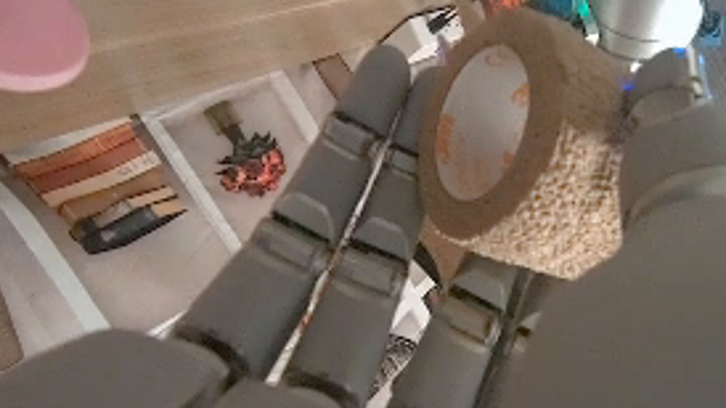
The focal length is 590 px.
How far away from the viewer does the spot at [242, 120] sit?
approx. 795 mm
Could you estimate how far the spot at [205, 139] is from the camera?
approx. 759 mm
Measure the spot at [25, 33] to the spot at [271, 25], straight line.
approx. 495 mm
i need the depth for the spot at [25, 33]
approx. 193 mm
Between the spot at [205, 139] and the spot at [22, 268], what's the distance?
approx. 237 mm
Please report the distance between the lens and the spot at [226, 239].
approx. 733 mm
Quick one: depth of the spot at [22, 268]?
approx. 608 mm
Checking: how far is the spot at [271, 25] from my camera right now?
approx. 671 mm
